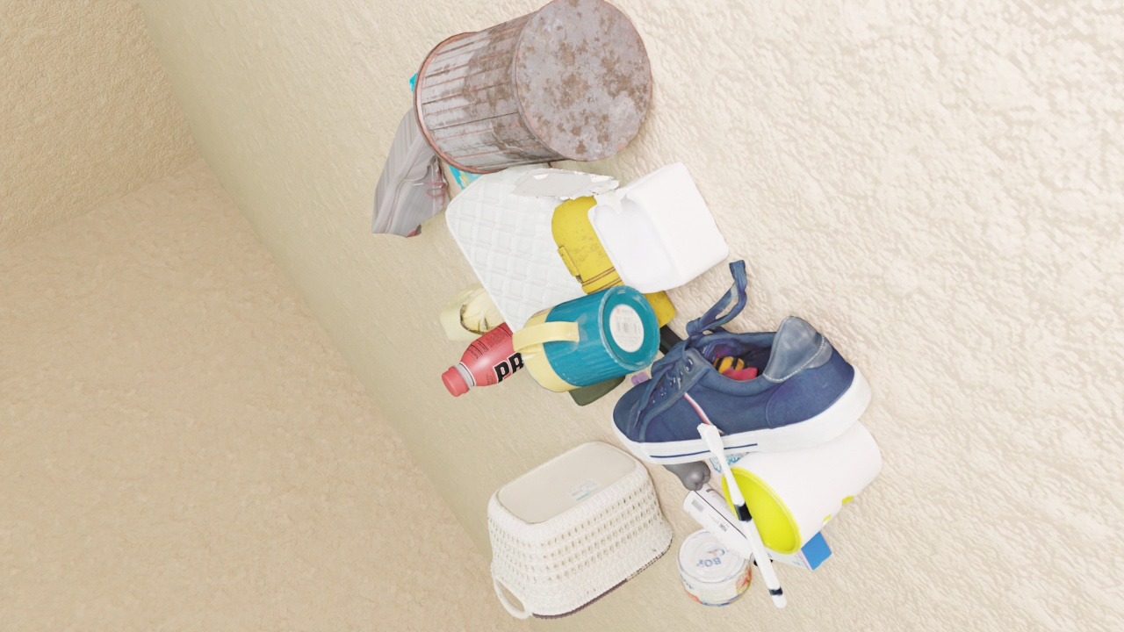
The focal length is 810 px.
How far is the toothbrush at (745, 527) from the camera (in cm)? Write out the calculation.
Opposite edges: (705, 422), (785, 607)
Physical span across the view ≈ 16.4 cm
Apparent span = √((785 - 705)² + (607 - 422)²) = 202 px
Depth = focal length × physical span / apparent span = 810 × 16.4 / 202 = 65.8 cm
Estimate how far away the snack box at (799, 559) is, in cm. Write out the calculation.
Opposite edges: (710, 462), (819, 566)
Physical span across the view ≈ 15.4 cm
Apparent span = √((819 - 710)² + (566 - 462)²) = 151 px
Depth = focal length × physical span / apparent span = 810 × 15.4 / 151 = 82.6 cm
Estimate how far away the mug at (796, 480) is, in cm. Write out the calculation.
Opposite edges: (750, 513), (881, 455)
Physical span across the view ≈ 11.8 cm
Apparent span = √((881 - 750)² + (513 - 455)²) = 143 px
Depth = focal length × physical span / apparent span = 810 × 11.8 / 143 = 66.8 cm
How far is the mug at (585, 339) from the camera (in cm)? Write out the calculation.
Opposite edges: (523, 363), (657, 318)
Physical span across the view ≈ 12.8 cm
Apparent span = √((657 - 523)² + (363 - 318)²) = 141 px
Depth = focal length × physical span / apparent span = 810 × 12.8 / 141 = 73.5 cm
